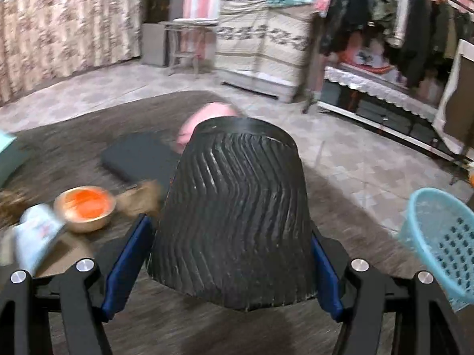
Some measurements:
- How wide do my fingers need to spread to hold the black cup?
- 63 mm.
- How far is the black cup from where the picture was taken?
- 90 mm.
